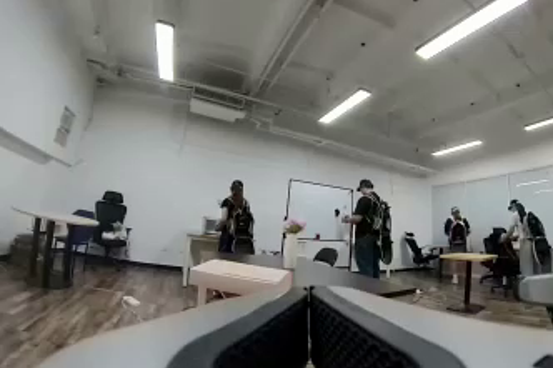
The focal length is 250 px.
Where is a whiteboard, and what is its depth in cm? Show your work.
Location: (315, 203)
Edges: (315, 237), (322, 186)
Apparent size = √((322 - 315)² + (237 - 186)²) = 51 px
Actual size ≈ 82.8 cm
Distance = focal length × actual size / apparent size = 250 × 82.8 / 51 = 405.9 cm
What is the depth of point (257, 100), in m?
4.136
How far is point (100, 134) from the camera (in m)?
3.788
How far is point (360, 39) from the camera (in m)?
3.503
